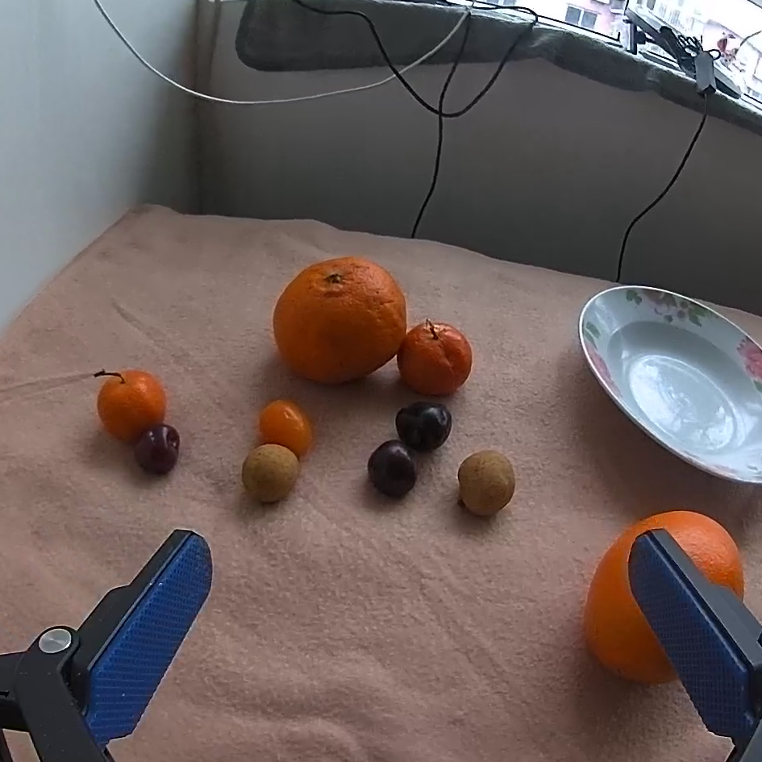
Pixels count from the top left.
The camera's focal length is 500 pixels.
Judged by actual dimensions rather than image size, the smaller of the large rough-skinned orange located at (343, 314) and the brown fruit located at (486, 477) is the brown fruit.
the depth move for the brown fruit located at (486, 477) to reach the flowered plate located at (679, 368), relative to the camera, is farther
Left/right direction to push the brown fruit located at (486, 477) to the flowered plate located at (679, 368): right.
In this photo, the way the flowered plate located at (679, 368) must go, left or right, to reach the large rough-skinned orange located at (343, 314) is left.
